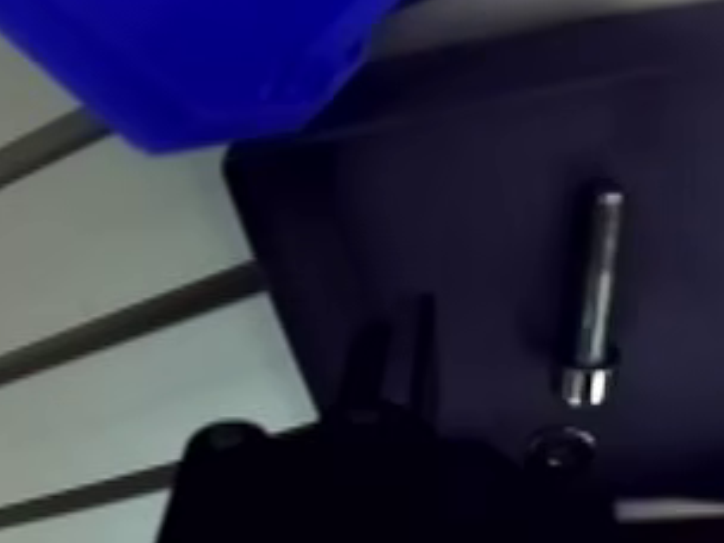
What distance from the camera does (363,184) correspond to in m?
0.192

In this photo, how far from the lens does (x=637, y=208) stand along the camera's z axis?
18.8 centimetres

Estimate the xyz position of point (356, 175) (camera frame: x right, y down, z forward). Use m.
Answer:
(-0.001, -0.020, 0.191)

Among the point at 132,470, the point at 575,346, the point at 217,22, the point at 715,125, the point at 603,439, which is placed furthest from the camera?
the point at 132,470

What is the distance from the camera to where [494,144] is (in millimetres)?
184

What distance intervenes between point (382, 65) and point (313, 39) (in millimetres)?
34

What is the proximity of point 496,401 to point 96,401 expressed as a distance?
0.354 feet

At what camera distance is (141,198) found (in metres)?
0.205

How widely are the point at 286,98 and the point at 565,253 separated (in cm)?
8.4

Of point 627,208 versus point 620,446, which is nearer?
point 627,208

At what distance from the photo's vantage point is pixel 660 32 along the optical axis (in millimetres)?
157

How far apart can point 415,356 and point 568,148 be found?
6.3 centimetres

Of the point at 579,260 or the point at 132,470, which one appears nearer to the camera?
the point at 579,260

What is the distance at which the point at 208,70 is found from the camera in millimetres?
123

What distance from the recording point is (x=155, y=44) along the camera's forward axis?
11.7cm

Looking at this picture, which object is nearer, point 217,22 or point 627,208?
point 217,22

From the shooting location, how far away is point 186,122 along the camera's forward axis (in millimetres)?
117

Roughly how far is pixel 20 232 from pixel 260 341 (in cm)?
6.6

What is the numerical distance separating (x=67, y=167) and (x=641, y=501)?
6.54 inches

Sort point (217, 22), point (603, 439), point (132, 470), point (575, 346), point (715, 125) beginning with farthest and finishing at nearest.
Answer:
point (132, 470) > point (603, 439) > point (575, 346) > point (715, 125) > point (217, 22)

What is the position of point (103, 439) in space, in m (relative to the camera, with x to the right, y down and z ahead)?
(-0.074, 0.048, 0.249)

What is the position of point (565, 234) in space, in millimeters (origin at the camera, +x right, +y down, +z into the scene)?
(44, -8, 193)

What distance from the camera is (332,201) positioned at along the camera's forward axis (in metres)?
0.193
